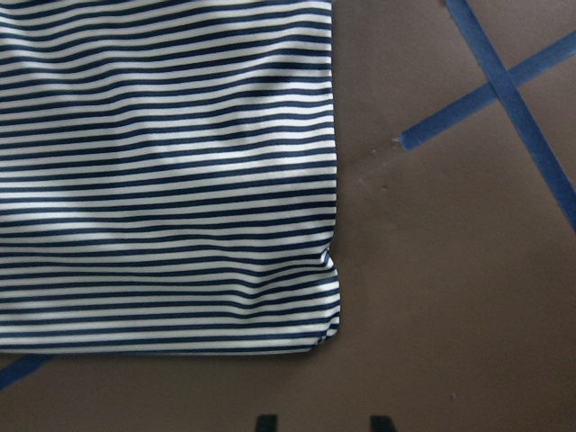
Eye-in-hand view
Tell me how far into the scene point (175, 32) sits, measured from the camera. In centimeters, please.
21.7
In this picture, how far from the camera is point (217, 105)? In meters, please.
0.217
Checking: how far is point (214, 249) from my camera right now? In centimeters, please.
21.5
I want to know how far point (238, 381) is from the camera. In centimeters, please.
22.5
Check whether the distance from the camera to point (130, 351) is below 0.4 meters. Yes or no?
yes
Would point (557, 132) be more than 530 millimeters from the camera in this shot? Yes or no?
no
